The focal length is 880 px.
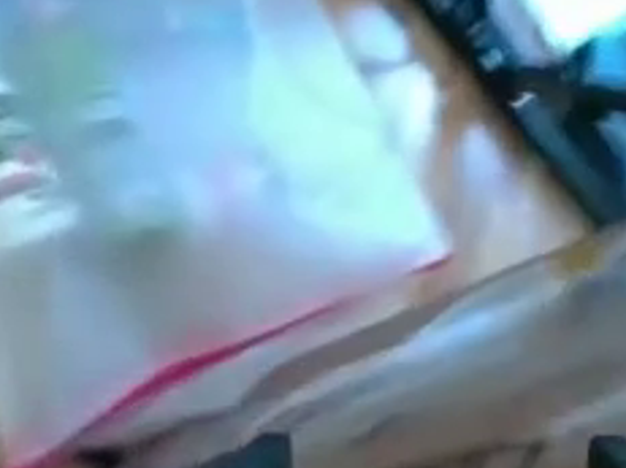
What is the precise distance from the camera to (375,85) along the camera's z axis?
62.7 cm

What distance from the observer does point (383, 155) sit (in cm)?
57.9

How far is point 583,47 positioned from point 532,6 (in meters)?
0.059

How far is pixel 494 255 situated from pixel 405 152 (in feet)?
0.363

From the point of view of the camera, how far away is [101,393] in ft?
1.184

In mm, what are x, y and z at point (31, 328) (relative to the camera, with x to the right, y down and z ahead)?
(-112, 38, 350)

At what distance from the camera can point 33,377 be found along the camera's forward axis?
1.136 ft

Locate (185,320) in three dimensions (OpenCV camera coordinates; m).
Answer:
(-0.058, 0.040, 0.400)

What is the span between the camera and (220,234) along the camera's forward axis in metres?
0.428

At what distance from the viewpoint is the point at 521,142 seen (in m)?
0.767

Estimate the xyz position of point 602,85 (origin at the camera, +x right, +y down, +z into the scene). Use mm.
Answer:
(243, -123, 740)

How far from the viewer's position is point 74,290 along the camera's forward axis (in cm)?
36.3

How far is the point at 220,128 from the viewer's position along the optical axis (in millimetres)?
456

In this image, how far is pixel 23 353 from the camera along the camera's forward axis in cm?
34.6

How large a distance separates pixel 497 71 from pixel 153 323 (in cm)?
45.2

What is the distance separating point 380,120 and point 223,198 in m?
0.202
